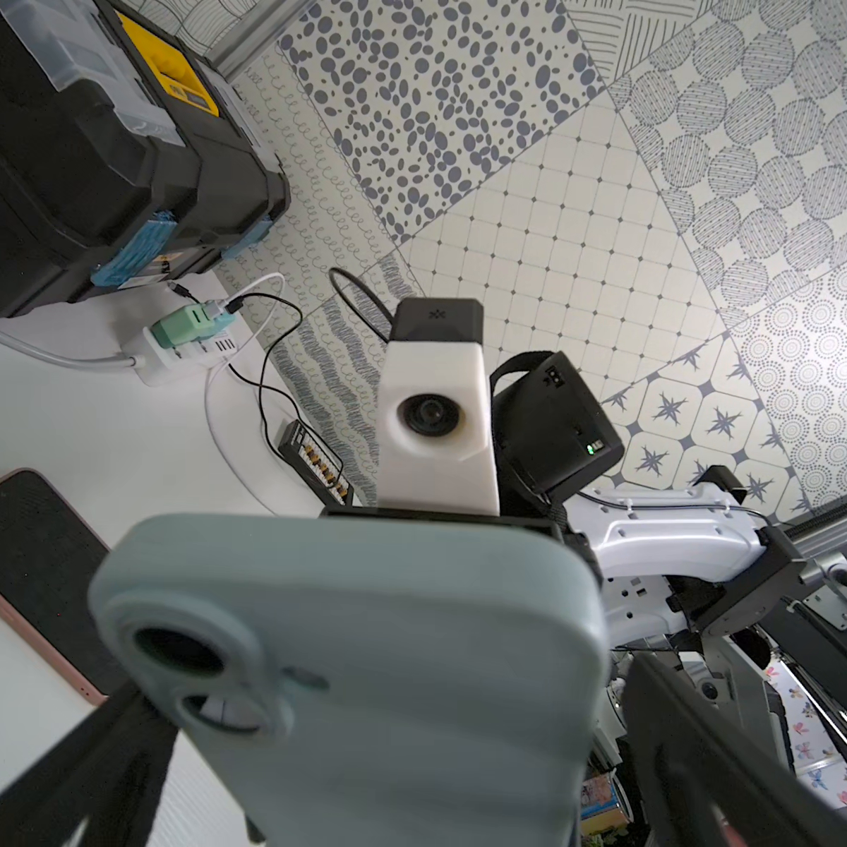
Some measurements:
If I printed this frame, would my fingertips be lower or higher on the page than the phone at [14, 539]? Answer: lower
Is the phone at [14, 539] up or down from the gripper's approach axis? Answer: down
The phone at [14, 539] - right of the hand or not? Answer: no
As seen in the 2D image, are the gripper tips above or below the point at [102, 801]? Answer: above
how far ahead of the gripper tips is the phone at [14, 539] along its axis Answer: 161 mm
